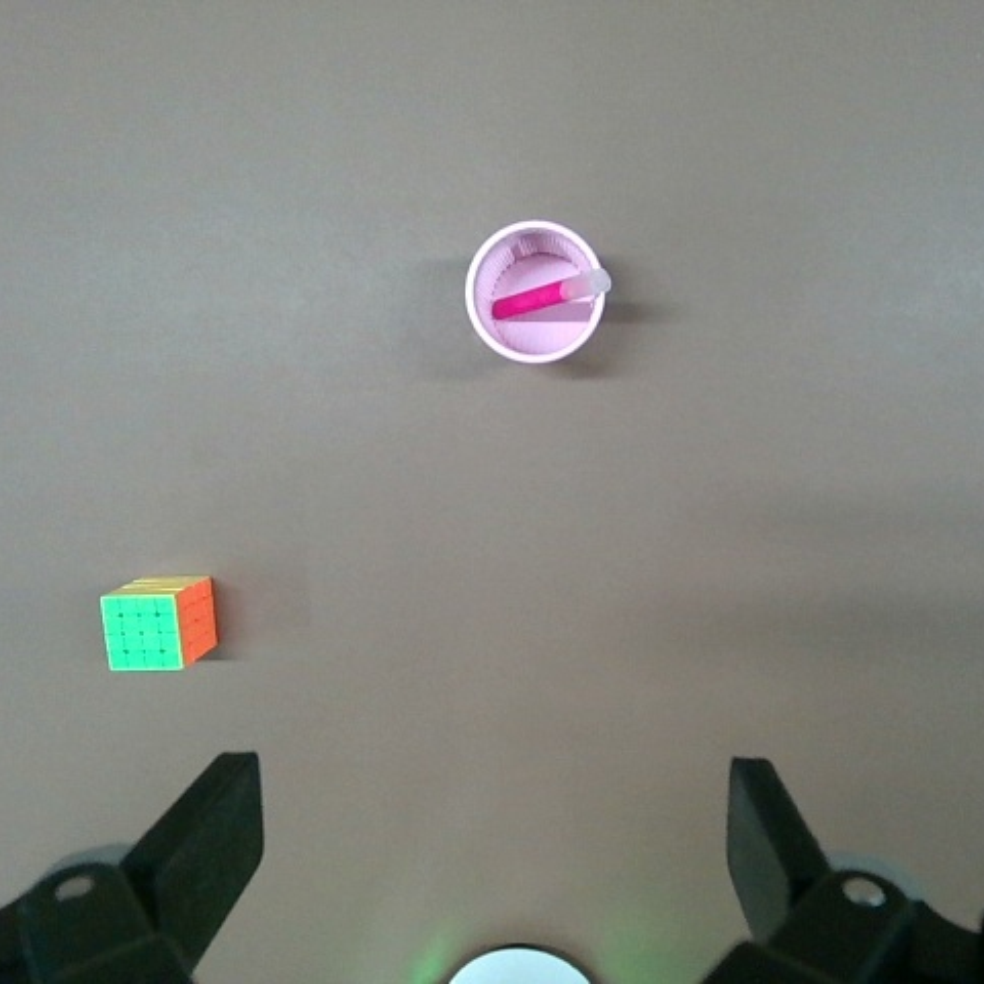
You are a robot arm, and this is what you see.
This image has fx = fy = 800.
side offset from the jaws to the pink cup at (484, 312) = 3.2 cm to the left
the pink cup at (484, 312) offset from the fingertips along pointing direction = 40.2 cm
